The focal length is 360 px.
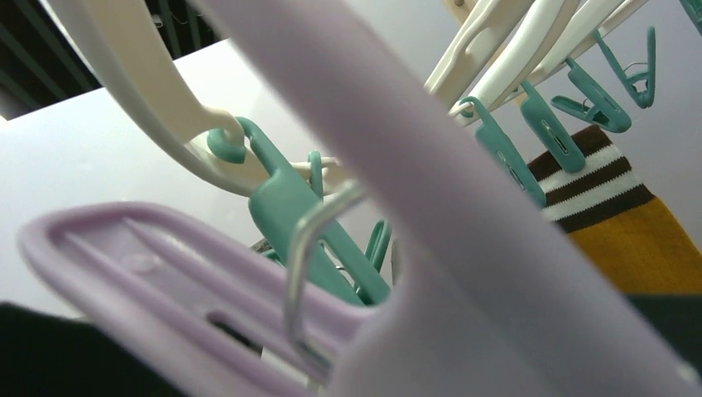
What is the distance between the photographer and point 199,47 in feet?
8.89

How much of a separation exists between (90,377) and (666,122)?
590 mm

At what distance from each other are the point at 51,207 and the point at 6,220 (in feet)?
0.23

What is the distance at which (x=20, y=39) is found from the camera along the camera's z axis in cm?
182.4

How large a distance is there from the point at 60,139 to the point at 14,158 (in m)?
0.08

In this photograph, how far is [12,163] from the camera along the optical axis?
66.2cm

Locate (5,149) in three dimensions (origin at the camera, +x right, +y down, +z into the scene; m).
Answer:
(-0.648, -0.099, 0.665)

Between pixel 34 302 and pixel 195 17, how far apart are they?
2424 millimetres

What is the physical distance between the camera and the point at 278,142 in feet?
2.63

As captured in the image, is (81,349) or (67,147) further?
(67,147)

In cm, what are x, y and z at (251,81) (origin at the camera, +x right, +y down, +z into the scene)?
(-23.2, -27.9, 82.6)

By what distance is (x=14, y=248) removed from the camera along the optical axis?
0.63 metres

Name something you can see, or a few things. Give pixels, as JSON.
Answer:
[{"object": "lilac clip", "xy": [249, 289]}]

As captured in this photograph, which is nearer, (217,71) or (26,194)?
(26,194)

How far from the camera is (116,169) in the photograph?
70.7 cm

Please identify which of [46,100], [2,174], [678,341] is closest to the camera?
[678,341]

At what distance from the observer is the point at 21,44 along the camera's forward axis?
1.85 meters

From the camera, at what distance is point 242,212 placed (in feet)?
2.45
